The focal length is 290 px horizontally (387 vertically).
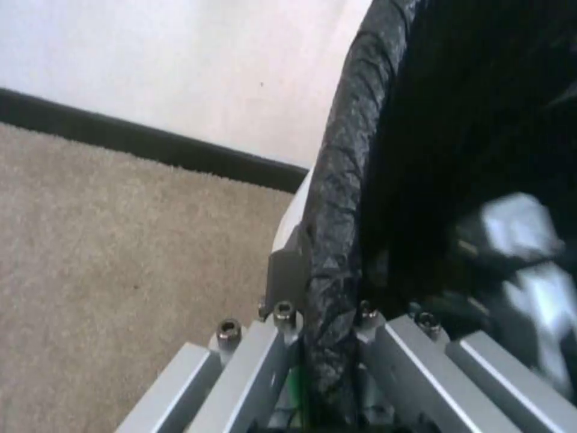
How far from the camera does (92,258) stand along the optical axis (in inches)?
16.89

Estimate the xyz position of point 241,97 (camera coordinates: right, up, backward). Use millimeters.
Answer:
(-79, 157, -503)

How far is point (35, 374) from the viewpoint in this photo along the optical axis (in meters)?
0.345

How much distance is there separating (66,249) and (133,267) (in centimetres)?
9.3

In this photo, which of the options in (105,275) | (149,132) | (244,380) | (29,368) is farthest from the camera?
(149,132)

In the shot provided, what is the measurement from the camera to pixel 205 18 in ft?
1.386

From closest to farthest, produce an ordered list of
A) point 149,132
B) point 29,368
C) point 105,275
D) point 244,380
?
1. point 244,380
2. point 29,368
3. point 105,275
4. point 149,132

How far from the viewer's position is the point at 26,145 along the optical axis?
1.568ft

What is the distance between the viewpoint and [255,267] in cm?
50.9

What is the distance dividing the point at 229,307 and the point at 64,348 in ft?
0.700

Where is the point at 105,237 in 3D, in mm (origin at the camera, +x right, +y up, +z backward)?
(-283, -21, -451)

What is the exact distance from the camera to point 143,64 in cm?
45.6

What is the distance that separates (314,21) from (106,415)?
1.579ft

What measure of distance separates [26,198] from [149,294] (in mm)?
219

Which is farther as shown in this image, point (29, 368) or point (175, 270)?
point (175, 270)

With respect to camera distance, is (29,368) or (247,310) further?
(247,310)

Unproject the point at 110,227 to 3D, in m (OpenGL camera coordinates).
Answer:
(-0.281, -0.009, -0.461)

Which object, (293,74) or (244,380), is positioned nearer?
(244,380)

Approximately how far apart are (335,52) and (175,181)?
32.9 centimetres

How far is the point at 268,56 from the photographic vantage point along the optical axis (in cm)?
46.2

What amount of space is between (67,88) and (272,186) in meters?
0.368

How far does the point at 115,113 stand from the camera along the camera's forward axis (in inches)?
19.66

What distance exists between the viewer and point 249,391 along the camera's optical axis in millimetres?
73
